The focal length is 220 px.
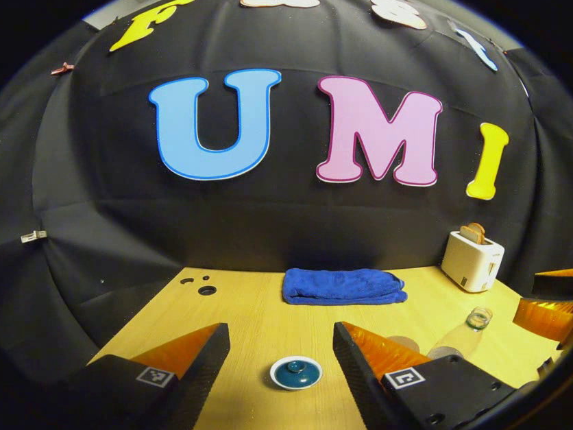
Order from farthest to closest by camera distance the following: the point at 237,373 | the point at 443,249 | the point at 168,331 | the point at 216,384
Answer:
the point at 443,249
the point at 168,331
the point at 237,373
the point at 216,384

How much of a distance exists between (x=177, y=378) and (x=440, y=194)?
70.8cm

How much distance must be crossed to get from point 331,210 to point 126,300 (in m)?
0.811

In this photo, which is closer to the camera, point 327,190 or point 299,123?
point 299,123

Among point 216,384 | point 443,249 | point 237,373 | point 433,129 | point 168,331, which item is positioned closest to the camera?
point 216,384

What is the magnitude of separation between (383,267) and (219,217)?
0.544 metres

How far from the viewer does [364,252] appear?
2.061 feet

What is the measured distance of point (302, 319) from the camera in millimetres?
458

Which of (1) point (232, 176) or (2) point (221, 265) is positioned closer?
(1) point (232, 176)

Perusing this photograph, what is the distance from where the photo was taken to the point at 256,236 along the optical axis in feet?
1.991

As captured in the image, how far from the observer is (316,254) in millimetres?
631

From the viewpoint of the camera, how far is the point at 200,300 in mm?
521

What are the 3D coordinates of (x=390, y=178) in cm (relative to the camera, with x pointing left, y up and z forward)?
(-27.6, 11.2, 52.4)

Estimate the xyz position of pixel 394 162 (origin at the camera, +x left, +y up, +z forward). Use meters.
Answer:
(-0.280, 0.158, 0.501)

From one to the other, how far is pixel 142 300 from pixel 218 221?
507 millimetres

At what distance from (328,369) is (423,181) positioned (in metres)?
0.563

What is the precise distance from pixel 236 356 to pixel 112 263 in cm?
57.0

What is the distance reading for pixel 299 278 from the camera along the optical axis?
0.609 m

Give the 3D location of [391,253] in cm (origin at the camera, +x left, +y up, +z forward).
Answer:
(-33.7, -13.5, 62.7)

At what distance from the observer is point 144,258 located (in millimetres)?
623

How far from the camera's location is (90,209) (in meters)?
0.500

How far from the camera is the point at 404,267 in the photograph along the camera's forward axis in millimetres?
650
